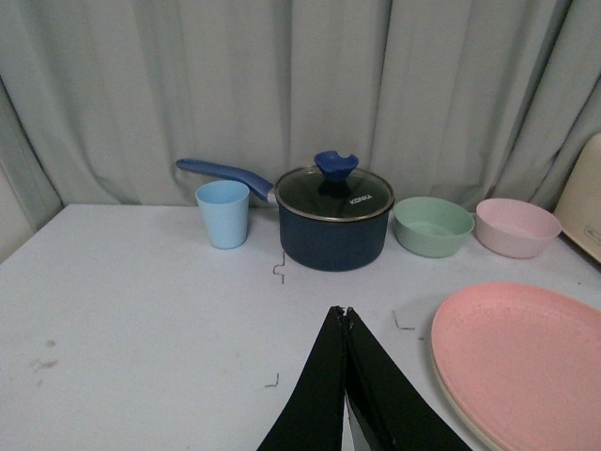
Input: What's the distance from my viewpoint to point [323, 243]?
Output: ~49.9 cm
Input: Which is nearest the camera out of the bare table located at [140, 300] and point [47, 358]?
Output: Point [47, 358]
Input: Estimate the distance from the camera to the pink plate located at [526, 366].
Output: ~38.3 cm
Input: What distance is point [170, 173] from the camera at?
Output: ~61.2 cm
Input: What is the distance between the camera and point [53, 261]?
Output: ~54.0 cm
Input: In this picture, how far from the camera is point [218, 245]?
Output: ~56.7 cm
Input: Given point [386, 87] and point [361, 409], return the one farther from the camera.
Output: Point [386, 87]
